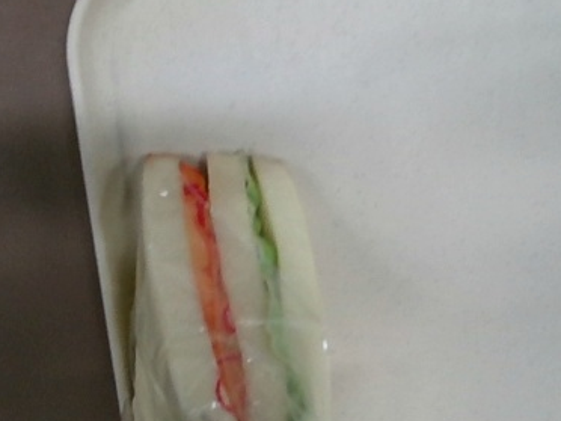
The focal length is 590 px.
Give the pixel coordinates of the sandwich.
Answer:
[223, 338]

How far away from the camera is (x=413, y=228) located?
0.699 feet

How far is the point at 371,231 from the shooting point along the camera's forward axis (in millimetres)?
212

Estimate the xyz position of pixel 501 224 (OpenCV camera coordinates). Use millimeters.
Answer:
(83, 5, 216)

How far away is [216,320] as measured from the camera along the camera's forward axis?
0.497 ft

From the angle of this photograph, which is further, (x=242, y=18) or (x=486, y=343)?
(x=486, y=343)

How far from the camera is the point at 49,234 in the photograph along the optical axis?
205mm

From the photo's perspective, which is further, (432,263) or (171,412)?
(432,263)

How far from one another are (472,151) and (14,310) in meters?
0.173

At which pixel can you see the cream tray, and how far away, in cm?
(540, 187), 21.5 cm

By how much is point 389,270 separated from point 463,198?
0.038 metres

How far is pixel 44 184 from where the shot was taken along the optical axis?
0.202m

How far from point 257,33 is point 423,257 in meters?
0.098

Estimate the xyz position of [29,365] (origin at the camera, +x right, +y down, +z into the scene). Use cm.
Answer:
(-9.2, 5.7, 21.3)

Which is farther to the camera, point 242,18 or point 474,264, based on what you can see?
point 474,264

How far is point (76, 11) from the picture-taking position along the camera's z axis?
0.188 metres

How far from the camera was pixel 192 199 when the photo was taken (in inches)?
6.66

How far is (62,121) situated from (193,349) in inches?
3.79

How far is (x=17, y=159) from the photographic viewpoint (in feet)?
0.654
